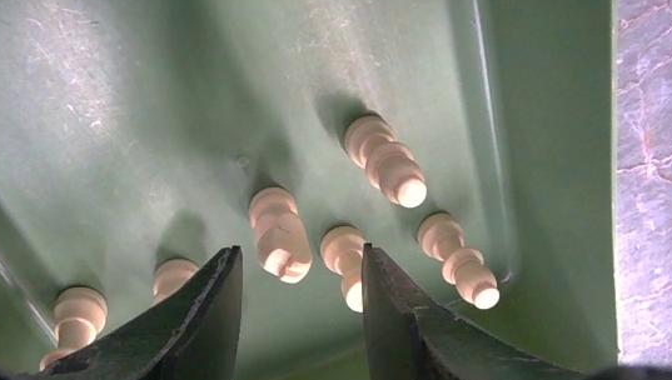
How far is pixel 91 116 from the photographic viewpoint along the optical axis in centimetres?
15.8

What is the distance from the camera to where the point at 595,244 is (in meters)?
0.162

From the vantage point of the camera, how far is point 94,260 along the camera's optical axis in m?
0.179

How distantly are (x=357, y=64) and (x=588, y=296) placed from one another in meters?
0.105

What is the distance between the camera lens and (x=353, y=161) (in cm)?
18.7

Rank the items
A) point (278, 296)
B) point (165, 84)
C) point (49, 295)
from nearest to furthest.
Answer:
point (165, 84) < point (49, 295) < point (278, 296)

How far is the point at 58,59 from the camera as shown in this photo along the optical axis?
14.8cm

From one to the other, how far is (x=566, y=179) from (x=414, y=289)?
0.263 feet

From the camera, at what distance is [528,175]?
0.188 meters

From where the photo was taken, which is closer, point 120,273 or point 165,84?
point 165,84

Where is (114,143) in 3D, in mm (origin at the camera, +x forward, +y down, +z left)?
(163, -15, 68)

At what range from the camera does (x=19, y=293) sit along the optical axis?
0.573 feet

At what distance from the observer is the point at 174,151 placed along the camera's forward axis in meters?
0.169

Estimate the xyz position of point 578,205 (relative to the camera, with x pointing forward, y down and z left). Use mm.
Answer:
(163, 5, -71)

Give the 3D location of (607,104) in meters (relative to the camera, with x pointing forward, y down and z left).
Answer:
(0.133, -0.021, -0.065)

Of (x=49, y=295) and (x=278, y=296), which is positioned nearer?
(x=49, y=295)

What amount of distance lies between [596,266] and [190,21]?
140 mm

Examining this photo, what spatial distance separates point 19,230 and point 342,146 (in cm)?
10.8

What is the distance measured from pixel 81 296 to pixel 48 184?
41 mm

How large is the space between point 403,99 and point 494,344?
0.111 m

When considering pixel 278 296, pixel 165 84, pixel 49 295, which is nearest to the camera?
pixel 165 84

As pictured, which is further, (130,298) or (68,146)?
(130,298)

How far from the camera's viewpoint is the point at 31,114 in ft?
0.501
